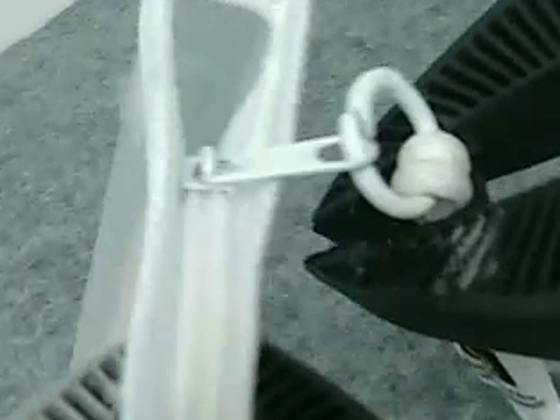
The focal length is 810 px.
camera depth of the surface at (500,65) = 0.146 m
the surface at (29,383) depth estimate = 0.365 m
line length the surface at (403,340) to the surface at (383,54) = 0.219 m
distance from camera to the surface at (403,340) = 0.340 m
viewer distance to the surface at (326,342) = 0.348 m
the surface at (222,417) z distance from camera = 0.104 m
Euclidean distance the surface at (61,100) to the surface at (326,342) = 0.287 m
